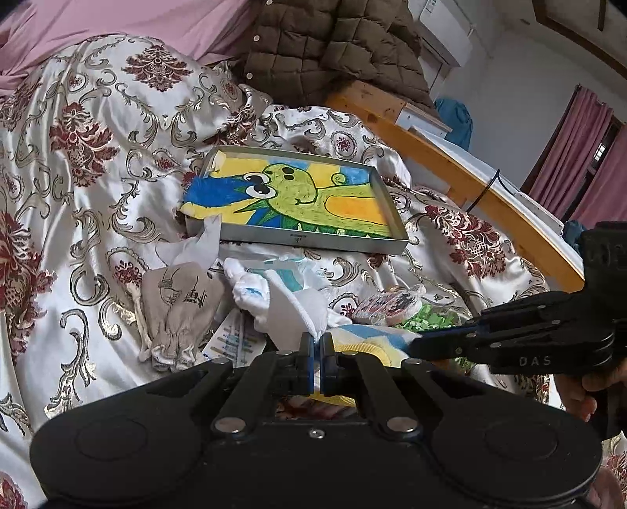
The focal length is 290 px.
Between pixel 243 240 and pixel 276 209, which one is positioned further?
pixel 276 209

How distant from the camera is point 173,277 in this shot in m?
0.274

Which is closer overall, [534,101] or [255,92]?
[255,92]

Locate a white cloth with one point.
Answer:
(292,313)

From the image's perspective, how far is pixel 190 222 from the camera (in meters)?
0.362

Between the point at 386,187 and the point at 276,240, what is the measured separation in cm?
25.2

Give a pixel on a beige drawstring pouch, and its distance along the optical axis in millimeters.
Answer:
[180, 309], 225 millimeters

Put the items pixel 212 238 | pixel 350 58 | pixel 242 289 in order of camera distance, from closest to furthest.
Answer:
pixel 242 289
pixel 212 238
pixel 350 58

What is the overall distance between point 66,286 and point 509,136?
302.7 centimetres

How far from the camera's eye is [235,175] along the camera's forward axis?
1.640 feet

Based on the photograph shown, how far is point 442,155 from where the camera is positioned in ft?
1.852

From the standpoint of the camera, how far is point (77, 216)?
0.896 ft

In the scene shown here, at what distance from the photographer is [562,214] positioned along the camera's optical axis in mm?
1852

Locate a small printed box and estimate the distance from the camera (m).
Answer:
[231, 339], 0.256 m

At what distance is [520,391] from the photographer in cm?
34.6

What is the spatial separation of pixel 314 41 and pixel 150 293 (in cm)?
78.5

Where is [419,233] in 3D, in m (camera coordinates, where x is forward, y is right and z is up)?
(0.498, 0.182, 0.065)

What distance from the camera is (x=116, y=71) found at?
37.6cm

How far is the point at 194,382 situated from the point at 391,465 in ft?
0.189

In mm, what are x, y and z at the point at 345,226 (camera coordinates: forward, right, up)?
(467, 46, 72)
